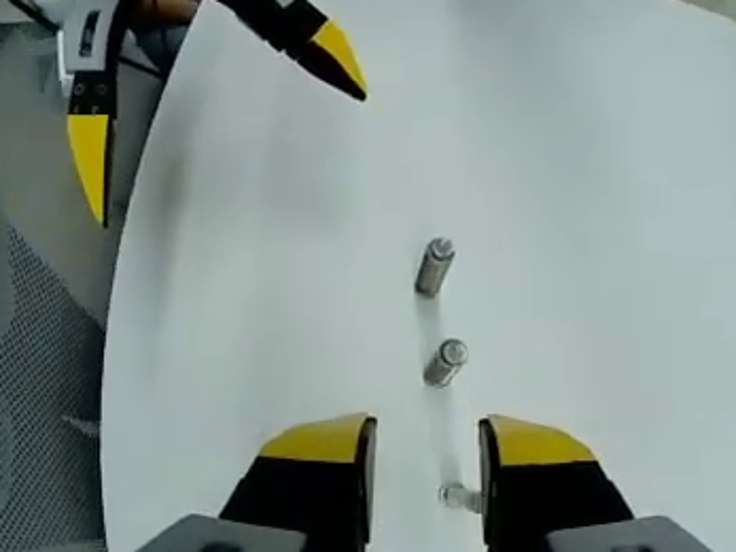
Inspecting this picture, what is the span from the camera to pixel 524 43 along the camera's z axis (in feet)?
1.318

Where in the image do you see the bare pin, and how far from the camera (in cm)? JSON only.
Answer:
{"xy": [459, 497], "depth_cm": 20.7}

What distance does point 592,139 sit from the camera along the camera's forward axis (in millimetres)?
351

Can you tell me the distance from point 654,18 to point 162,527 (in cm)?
77.4

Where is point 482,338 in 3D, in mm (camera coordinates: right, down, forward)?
(72, 40, 277)

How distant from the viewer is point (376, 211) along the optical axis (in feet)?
1.018

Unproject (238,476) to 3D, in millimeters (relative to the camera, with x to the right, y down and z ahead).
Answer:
(-77, 117, 237)

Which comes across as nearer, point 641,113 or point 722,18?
point 641,113

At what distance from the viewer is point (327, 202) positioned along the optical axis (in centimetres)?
31.2

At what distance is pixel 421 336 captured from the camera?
27.7 centimetres

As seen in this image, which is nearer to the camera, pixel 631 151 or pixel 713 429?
pixel 713 429

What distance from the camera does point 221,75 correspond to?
36.1 cm

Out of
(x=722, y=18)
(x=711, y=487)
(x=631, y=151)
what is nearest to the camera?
(x=711, y=487)

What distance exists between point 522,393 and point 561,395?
2.6 cm

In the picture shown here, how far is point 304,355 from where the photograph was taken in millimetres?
269

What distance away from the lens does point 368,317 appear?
0.280 meters

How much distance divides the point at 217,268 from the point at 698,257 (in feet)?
1.243

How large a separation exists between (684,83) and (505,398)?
0.443 meters
